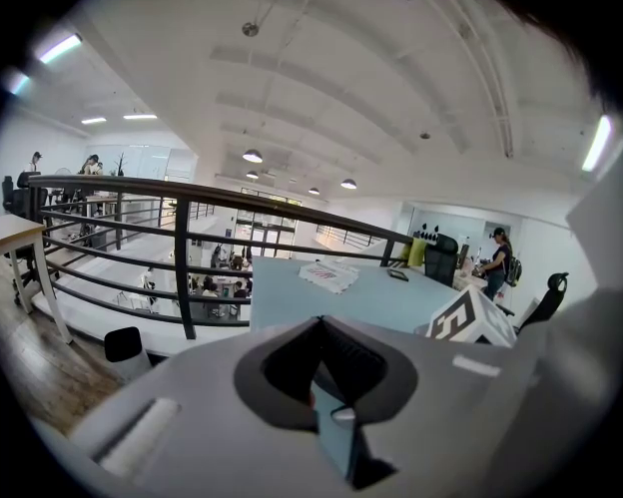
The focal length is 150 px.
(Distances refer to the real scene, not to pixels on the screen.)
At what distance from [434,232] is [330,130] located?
501.9 centimetres

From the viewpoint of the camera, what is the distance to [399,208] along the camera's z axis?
4.425m

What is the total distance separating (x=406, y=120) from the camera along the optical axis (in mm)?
2371

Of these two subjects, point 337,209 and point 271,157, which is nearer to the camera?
point 271,157

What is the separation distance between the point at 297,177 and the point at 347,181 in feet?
8.879

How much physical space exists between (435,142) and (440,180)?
39.43 inches

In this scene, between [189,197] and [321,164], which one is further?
[321,164]

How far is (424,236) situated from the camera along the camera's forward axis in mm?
4969

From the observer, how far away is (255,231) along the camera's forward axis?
251.98 inches

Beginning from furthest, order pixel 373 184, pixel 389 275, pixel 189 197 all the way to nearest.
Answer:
pixel 373 184
pixel 389 275
pixel 189 197

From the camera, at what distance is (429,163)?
321.0cm

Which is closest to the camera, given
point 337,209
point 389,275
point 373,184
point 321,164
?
point 389,275

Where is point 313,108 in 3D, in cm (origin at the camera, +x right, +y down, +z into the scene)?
(4.9, -337.3, 278.6)

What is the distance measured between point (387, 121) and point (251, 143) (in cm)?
450.7

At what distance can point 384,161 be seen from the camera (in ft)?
14.648

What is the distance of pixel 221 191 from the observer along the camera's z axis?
58.9cm

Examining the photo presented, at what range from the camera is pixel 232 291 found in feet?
14.428

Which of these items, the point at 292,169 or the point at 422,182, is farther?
the point at 292,169

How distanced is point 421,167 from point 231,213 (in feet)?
22.648

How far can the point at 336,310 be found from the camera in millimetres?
371

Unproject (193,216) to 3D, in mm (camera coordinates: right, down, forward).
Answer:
(-3837, -1044, 4091)

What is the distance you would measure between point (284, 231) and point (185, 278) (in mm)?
6307

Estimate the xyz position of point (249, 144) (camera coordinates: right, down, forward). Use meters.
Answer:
(-2.293, -3.816, 4.577)
